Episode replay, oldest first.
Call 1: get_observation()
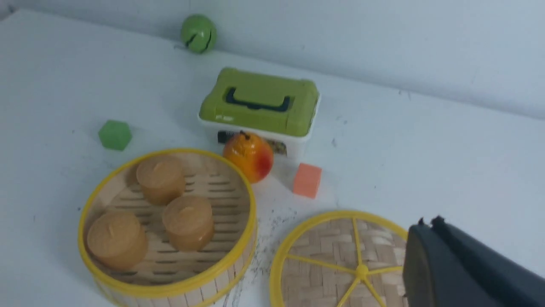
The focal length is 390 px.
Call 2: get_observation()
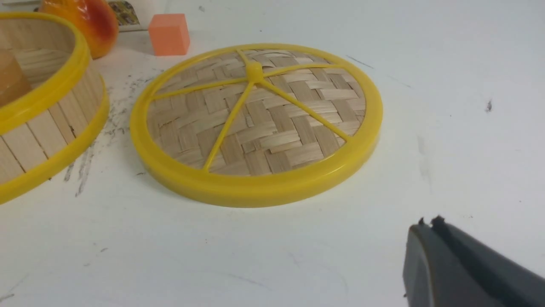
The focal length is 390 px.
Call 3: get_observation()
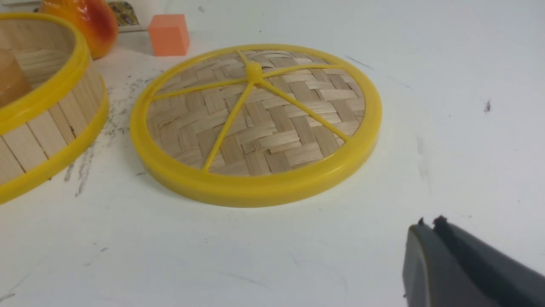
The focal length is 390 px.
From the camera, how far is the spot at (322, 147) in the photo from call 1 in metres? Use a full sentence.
The spot at (322, 147) in the photo from call 1 has a depth from the camera of 0.689 m.
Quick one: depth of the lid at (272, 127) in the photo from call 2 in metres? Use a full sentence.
The range from the camera to the lid at (272, 127) in the photo from call 2 is 0.312 m.
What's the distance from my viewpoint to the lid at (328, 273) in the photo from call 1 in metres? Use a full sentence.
From where the picture was taken, the lid at (328, 273) in the photo from call 1 is about 0.490 m away.
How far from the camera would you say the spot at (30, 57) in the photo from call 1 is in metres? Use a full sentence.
Seen from the camera, the spot at (30, 57) in the photo from call 1 lies at a depth of 0.874 m.
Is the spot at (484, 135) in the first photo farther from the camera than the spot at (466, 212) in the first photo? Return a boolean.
true
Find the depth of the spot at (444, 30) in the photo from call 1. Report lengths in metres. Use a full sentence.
Looking through the camera, the spot at (444, 30) in the photo from call 1 is about 0.724 m away.
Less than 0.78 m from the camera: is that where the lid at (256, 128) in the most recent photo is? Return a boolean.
true
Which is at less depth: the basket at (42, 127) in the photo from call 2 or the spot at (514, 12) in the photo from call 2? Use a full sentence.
The nearer to the camera, of the basket at (42, 127) in the photo from call 2 and the spot at (514, 12) in the photo from call 2, is the basket at (42, 127) in the photo from call 2.
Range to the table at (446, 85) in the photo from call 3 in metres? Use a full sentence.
In camera coordinates, the table at (446, 85) in the photo from call 3 has a depth of 0.385 m.
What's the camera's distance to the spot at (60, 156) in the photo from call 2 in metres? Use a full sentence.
The z-distance from the camera to the spot at (60, 156) in the photo from call 2 is 0.323 m.
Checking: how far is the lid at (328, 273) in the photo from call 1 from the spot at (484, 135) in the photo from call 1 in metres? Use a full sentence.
The distance from the lid at (328, 273) in the photo from call 1 to the spot at (484, 135) in the photo from call 1 is 0.429 m.
